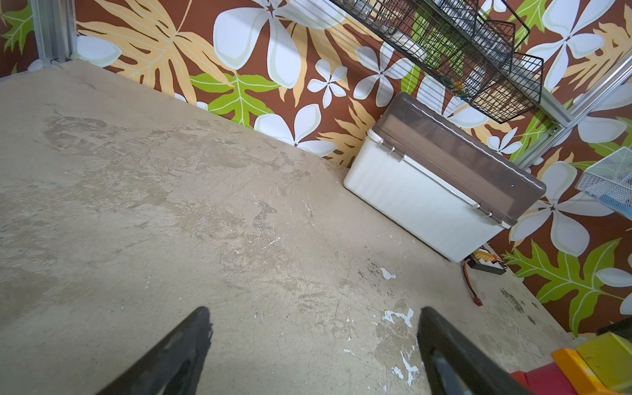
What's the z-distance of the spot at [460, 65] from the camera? 0.547 metres, roughly.
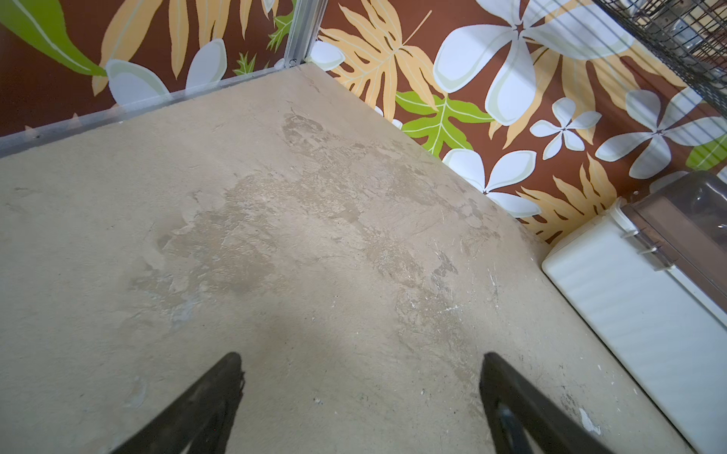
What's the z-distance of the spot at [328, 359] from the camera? 0.196 metres, roughly.
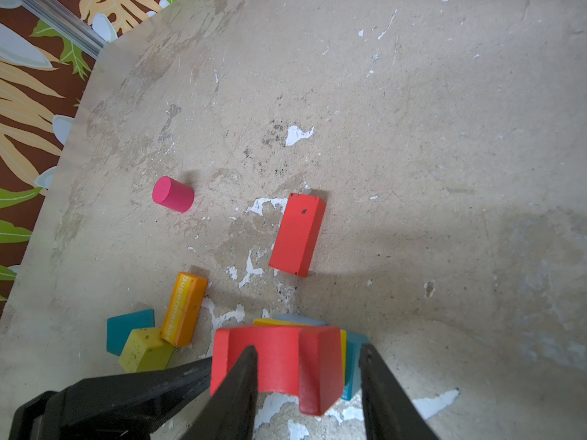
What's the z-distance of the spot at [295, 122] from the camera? 0.245 metres, roughly.
